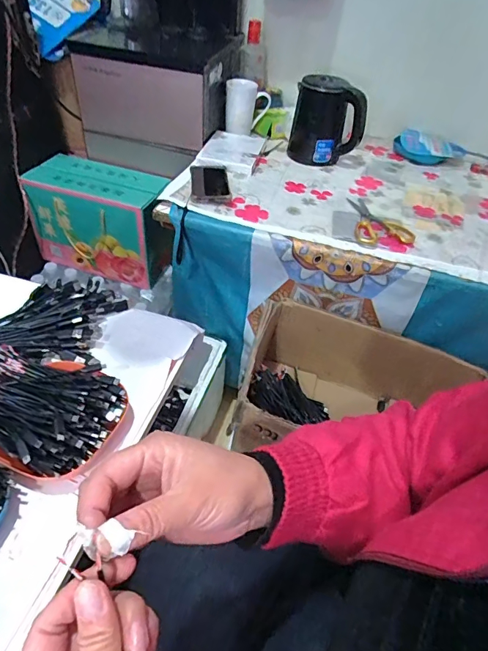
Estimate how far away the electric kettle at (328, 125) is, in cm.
101.7
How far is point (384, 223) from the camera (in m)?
0.852
